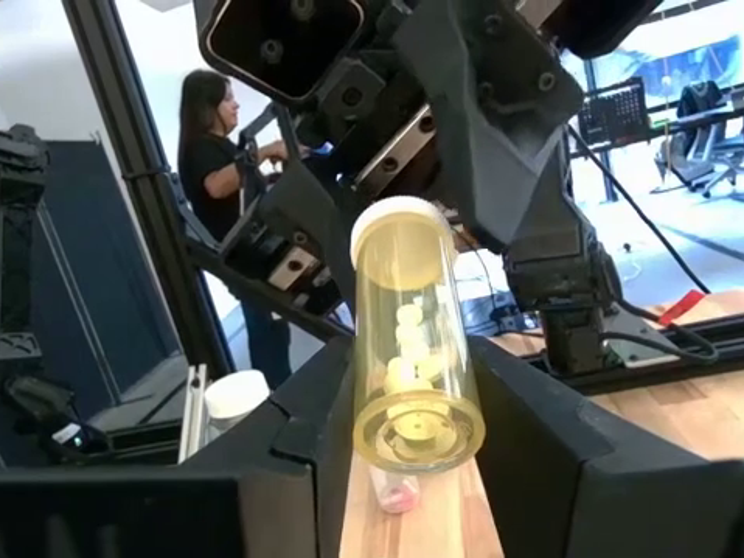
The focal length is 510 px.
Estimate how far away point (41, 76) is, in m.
3.38
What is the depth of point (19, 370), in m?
0.54
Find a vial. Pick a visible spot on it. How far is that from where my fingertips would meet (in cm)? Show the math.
Where the fingertips would meet: at (421, 359), depth ≈ 10.9 cm
Vial: at (418, 432), depth ≈ 8.6 cm
Ahead = object depth - fingertip depth = 8.6 - 10.9 = -2.3 cm
Right of the fingertips ≈ -0.3 cm
Down from the fingertips ≈ 0.9 cm
Total distance = sqrt(ahead^2 + right^2 + down^2) = sqrt((-2.3)^2 + (-0.3)^2 + 0.9^2) = 2.5 cm
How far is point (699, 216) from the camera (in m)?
3.75
